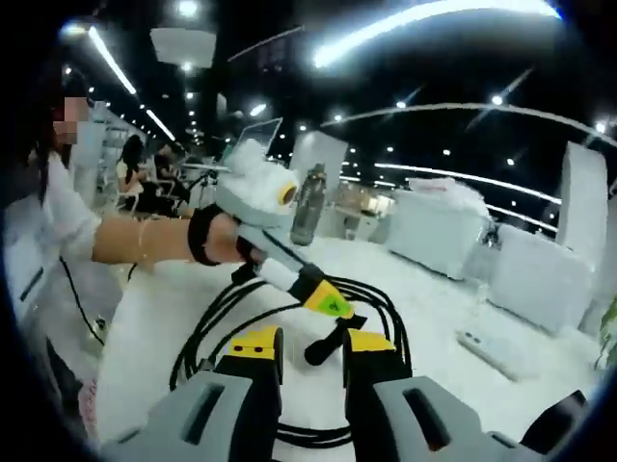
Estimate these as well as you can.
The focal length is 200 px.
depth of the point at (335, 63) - 228.6cm.
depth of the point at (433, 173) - 462.5cm.
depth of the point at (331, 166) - 513.3cm.
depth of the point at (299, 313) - 24.6cm.
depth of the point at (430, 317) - 30.9cm.
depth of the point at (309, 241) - 60.0cm.
